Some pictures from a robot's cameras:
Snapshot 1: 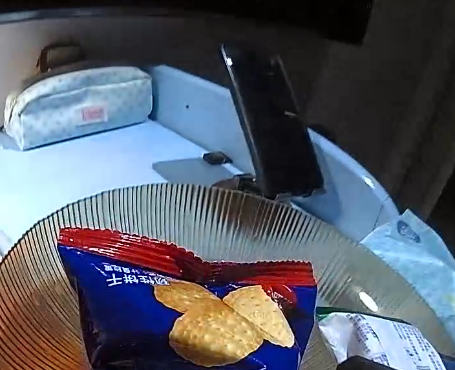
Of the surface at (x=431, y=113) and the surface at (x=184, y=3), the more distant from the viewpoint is the surface at (x=431, y=113).
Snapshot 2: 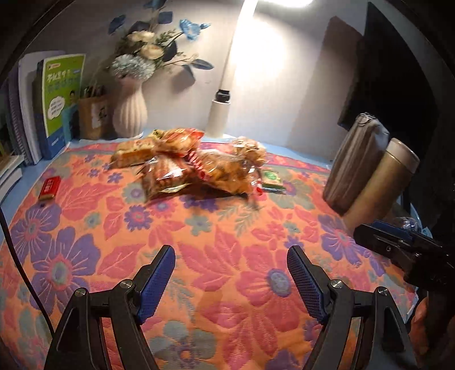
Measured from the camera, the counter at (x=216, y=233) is 21.4 centimeters away.
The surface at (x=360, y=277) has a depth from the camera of 18.5 centimeters.
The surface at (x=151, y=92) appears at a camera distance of 41.1 centimeters.
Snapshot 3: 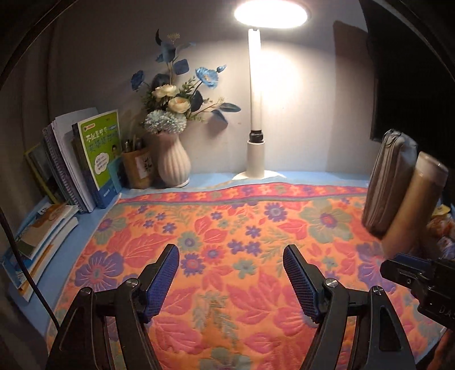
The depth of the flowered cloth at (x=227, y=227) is 33.0 centimeters.
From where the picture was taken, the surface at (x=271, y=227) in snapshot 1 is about 29.7 centimeters away.
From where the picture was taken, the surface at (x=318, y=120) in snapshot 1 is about 114.3 centimeters away.
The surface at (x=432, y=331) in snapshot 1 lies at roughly 23.0 centimeters from the camera.
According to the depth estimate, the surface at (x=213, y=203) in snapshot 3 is 39.4 centimeters from the camera.
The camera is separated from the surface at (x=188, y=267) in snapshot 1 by 11.9 centimeters.
